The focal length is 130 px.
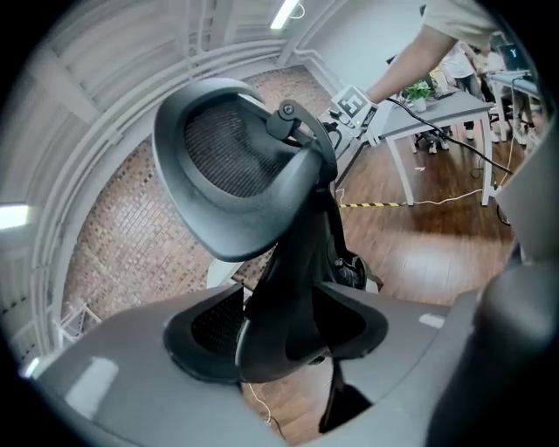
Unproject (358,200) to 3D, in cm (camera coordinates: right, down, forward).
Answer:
(105.6, -27.3, 159.0)

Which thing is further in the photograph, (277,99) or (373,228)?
(277,99)

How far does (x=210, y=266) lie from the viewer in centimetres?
133.6

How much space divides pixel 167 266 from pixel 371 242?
2.13 m

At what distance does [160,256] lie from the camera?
1.13 metres

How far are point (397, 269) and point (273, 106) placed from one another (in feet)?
7.96

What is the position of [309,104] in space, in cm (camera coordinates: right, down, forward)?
(53.9, -207.6, 185.6)

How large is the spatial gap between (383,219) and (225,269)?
153.1 centimetres

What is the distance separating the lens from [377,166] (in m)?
1.73

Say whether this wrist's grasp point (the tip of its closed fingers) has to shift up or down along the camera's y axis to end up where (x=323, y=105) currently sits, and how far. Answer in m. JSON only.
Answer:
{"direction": "up", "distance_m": 2.301}

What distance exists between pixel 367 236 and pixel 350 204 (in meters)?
0.64

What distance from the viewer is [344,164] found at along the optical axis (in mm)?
2212

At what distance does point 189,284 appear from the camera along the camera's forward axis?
1.27 metres

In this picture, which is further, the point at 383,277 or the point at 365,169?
the point at 365,169

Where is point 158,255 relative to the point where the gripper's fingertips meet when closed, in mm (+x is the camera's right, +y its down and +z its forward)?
(-1330, 327, 1007)

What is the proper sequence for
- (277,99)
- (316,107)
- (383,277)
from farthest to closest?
(316,107), (277,99), (383,277)

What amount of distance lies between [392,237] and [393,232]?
0.06m

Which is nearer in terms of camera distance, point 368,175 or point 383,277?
point 383,277

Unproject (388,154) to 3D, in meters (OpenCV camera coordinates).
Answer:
(1.827, -1.107, 1.697)

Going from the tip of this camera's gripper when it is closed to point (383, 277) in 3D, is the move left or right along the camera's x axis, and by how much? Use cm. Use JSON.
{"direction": "right", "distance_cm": 77.0}

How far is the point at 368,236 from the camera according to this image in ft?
3.74

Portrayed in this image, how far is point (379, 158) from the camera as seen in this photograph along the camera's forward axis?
1.82 metres

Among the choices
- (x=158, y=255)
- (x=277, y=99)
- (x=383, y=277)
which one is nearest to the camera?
(x=383, y=277)

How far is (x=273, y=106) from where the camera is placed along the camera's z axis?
1.59m

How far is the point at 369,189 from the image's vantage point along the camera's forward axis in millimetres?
1544

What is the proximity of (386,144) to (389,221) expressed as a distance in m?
2.00

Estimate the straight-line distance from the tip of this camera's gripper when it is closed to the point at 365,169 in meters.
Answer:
2.51
